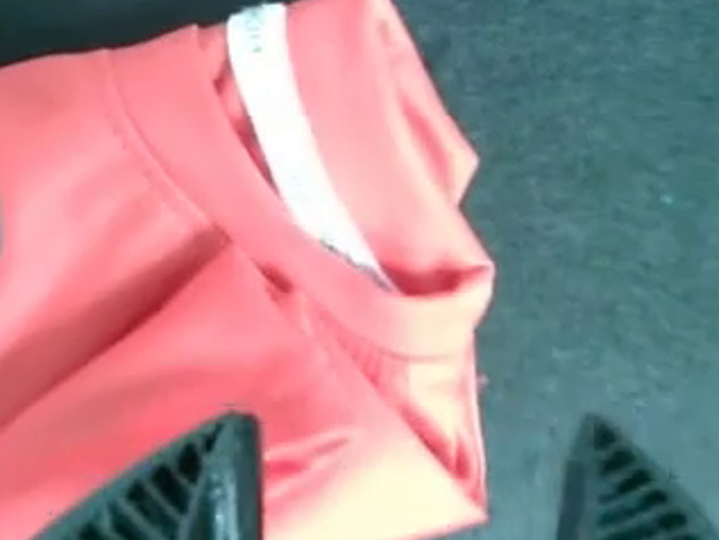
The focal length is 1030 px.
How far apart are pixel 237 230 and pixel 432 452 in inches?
2.29

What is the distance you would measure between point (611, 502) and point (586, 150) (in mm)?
131

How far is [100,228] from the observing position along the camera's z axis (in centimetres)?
19.4

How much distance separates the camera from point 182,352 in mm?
190

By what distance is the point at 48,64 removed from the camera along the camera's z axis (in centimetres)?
19.4

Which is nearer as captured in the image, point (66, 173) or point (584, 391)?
point (66, 173)

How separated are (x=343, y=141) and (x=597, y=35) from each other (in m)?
0.070

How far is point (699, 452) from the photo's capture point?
0.785 feet

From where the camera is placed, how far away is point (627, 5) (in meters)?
0.230

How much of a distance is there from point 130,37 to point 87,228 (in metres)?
0.046

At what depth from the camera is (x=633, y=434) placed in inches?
9.31

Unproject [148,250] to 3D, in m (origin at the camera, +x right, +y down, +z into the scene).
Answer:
(-0.041, -0.004, 0.196)

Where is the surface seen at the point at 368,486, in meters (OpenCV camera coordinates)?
(0.002, 0.042, 0.202)

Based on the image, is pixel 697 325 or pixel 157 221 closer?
pixel 157 221

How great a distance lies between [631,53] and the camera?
0.231 meters

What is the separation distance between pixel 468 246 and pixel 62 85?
0.084 meters

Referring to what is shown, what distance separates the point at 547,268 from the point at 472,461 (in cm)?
4.8

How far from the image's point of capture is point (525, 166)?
0.752ft

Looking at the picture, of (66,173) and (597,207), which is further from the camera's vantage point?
(597,207)

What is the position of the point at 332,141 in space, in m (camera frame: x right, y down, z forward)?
(-0.005, -0.024, 0.195)

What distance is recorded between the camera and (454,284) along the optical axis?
0.661 ft
